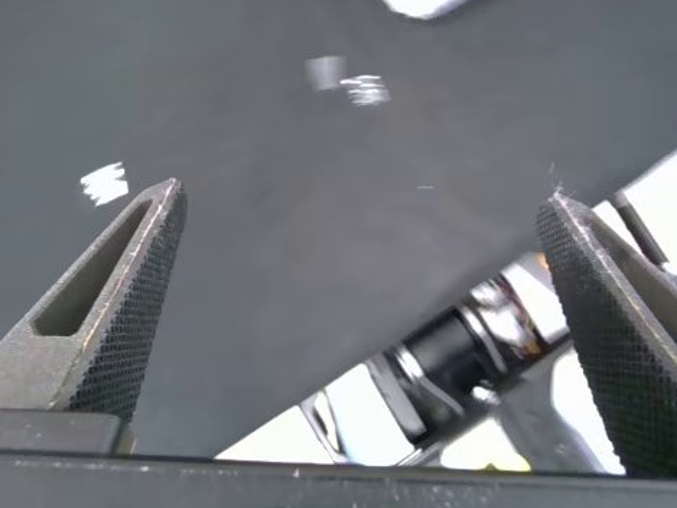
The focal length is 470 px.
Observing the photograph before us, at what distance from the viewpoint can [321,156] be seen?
0.39 metres

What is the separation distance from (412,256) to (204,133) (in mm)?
201

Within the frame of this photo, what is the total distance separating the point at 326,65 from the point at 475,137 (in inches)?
5.67

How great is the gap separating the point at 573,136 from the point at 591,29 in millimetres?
106

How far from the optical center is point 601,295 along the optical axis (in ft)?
0.31

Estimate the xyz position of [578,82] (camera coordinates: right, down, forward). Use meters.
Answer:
(0.217, -0.155, 0.431)

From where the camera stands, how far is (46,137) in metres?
0.36

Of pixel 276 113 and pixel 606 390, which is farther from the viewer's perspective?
pixel 276 113

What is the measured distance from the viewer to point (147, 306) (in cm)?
9.6

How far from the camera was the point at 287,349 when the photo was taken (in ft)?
1.23

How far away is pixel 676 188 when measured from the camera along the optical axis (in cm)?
43.3

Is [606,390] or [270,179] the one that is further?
[270,179]

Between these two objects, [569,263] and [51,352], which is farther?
[569,263]

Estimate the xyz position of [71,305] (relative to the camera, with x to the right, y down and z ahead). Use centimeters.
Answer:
(-4.8, 0.9, 8.1)

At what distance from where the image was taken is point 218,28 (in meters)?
0.39

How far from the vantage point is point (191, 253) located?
37.1 cm

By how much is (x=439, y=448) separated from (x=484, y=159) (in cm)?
24.2

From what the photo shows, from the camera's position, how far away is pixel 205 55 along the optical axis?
1.273 ft

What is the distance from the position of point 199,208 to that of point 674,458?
350 mm

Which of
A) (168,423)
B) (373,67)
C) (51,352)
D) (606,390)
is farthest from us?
(373,67)

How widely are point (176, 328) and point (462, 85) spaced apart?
320 mm

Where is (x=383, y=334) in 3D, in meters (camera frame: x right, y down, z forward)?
(0.036, 0.066, 0.386)

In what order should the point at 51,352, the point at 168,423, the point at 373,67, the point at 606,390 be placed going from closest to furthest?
the point at 51,352
the point at 606,390
the point at 168,423
the point at 373,67
